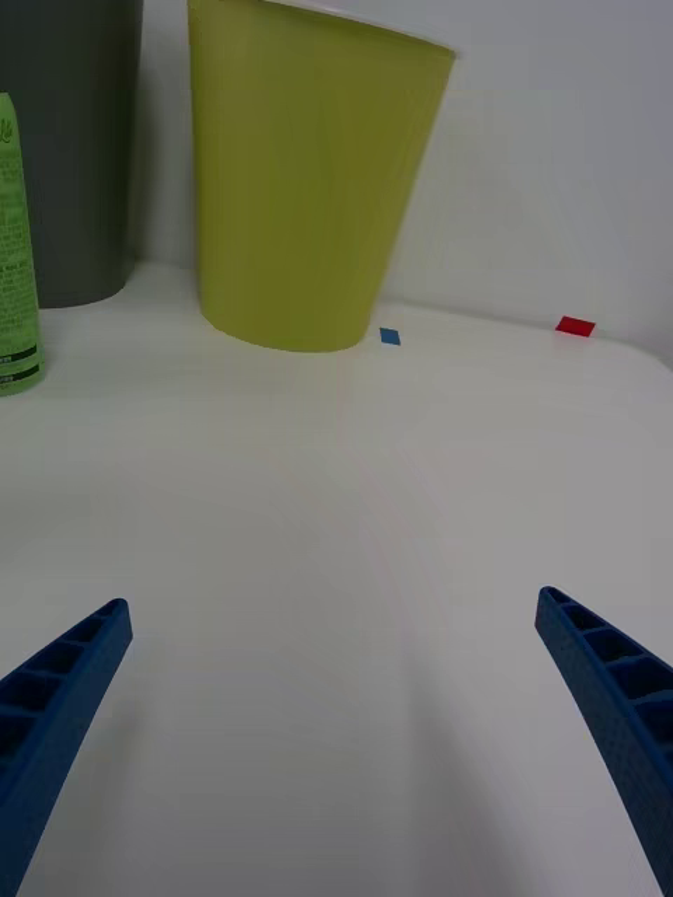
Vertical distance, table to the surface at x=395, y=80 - 8.0 in
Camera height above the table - 7.7 in
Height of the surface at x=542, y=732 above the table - 0.0 in
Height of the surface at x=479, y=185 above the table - 5.4 in
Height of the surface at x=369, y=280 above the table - 2.5 in
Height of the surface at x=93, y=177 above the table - 4.0 in
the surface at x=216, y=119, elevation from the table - 6.2 in
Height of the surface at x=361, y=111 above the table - 7.2 in
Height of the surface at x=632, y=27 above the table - 11.2 in
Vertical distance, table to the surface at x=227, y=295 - 1.3 in
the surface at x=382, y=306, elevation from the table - 0.0 in
